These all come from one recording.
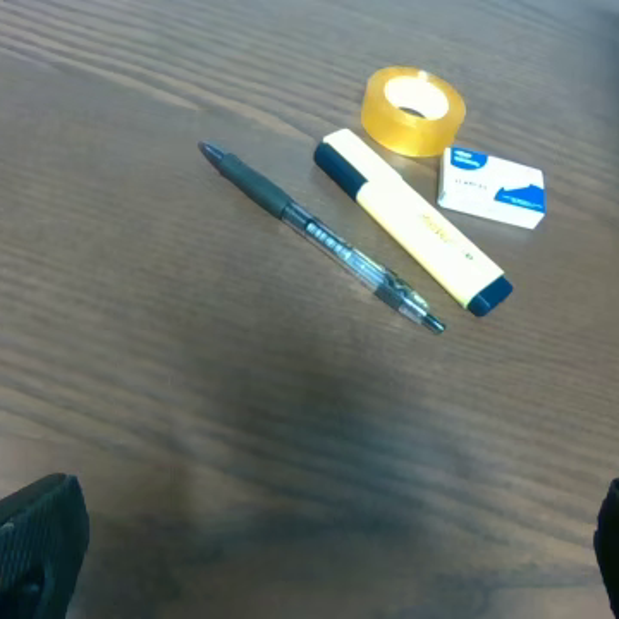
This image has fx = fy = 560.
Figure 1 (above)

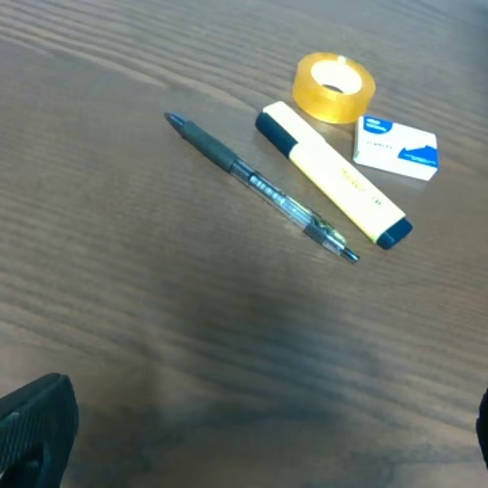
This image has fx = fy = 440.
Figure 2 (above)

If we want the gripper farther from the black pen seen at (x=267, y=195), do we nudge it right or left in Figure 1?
right
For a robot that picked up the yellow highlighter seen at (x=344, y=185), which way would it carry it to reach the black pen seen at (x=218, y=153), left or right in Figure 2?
left
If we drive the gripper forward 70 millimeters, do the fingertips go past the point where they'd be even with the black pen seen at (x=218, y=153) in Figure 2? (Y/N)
N
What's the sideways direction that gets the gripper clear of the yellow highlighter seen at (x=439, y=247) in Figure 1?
left
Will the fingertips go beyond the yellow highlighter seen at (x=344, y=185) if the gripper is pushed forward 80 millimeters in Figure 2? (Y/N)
N
